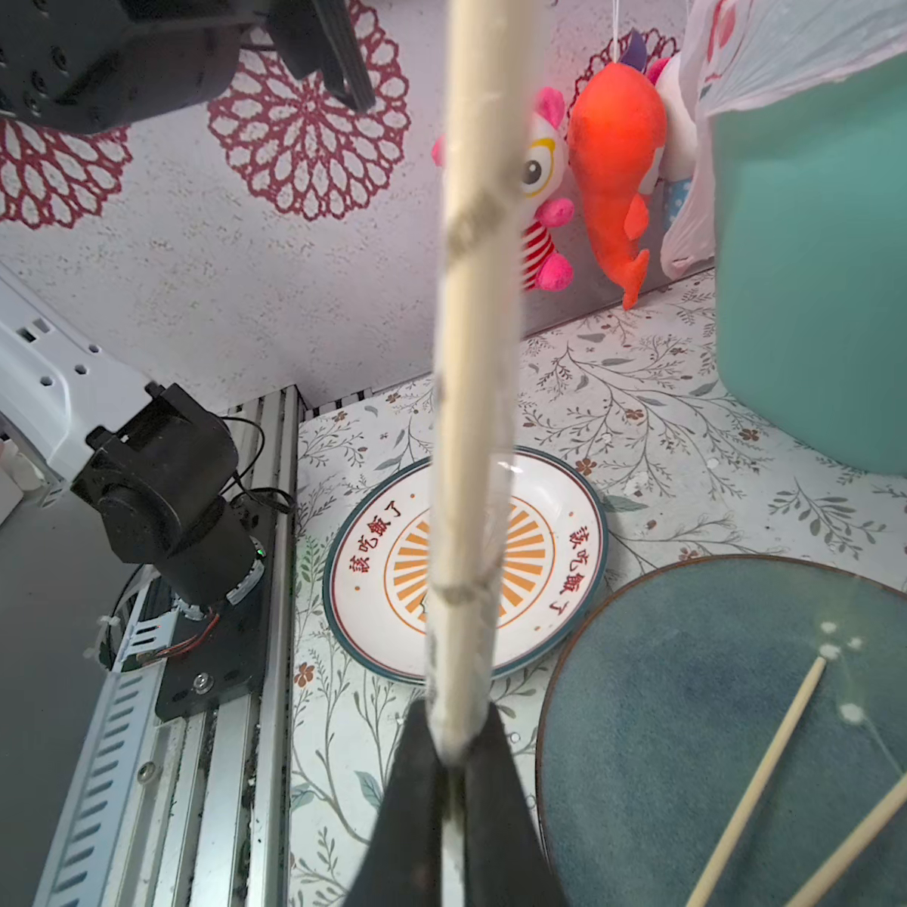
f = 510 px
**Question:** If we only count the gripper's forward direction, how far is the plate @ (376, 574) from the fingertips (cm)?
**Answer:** 23.0 centimeters

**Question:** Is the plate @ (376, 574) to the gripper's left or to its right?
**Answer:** Left

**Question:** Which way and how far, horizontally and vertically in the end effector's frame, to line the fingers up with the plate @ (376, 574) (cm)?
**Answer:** 5.9 centimeters left, 15.7 centimeters down

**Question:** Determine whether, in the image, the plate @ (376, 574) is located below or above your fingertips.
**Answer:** Above

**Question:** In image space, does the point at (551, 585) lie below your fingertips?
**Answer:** No

